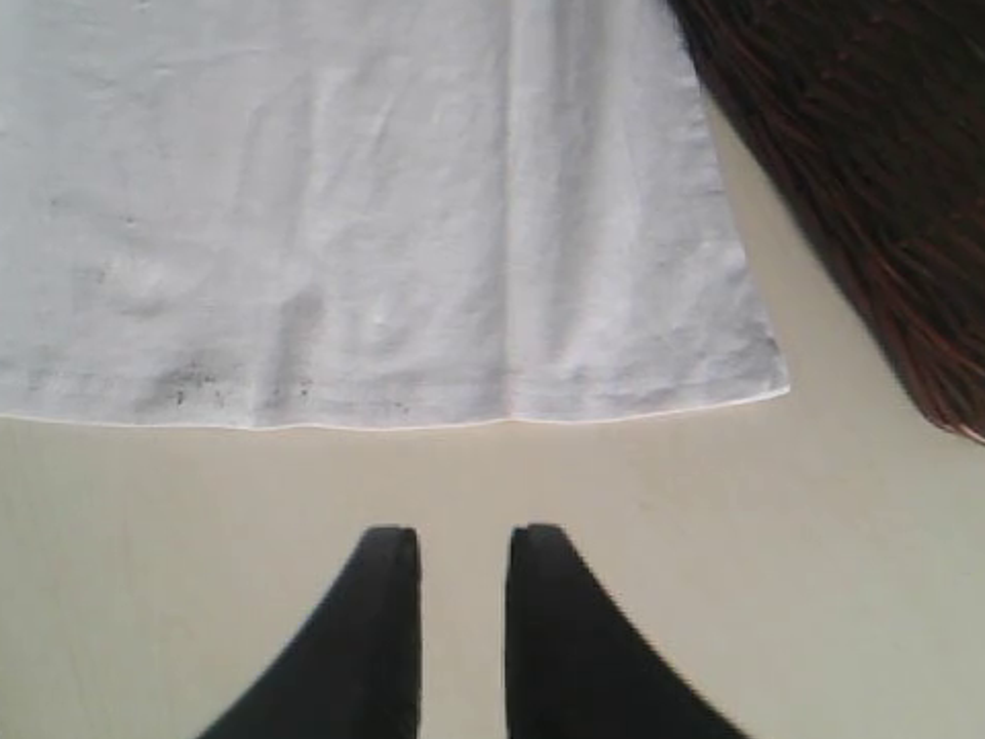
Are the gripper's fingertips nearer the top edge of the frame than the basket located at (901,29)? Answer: no
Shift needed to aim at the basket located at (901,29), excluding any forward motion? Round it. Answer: 0.15 m right and 0.04 m up
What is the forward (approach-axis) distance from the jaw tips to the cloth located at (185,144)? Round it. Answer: 0.32 m
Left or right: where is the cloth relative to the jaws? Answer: left
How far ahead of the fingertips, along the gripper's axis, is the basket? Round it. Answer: 0.26 m
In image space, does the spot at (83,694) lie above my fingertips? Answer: no
